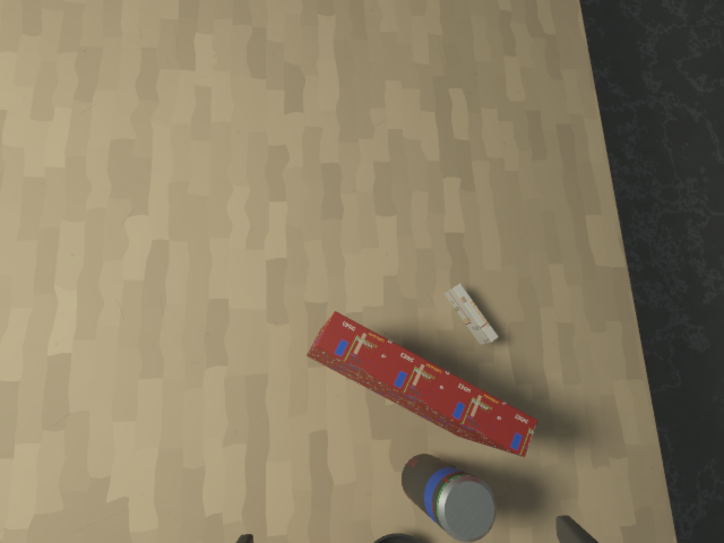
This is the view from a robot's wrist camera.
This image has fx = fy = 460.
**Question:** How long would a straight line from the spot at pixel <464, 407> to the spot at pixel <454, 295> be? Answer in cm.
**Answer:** 18.5 centimeters.

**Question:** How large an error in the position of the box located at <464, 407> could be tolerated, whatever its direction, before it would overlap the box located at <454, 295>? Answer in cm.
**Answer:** 7.7 centimeters.

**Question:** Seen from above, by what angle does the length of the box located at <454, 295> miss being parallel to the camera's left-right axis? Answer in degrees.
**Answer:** 55°.

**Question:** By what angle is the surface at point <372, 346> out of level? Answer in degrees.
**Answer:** 0°.

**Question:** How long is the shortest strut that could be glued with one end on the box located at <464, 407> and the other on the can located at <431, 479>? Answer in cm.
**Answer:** 3.2 centimeters.

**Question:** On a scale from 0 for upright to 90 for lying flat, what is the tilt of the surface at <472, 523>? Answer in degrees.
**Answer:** 90°.

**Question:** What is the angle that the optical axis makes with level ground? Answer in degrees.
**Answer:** 74°.

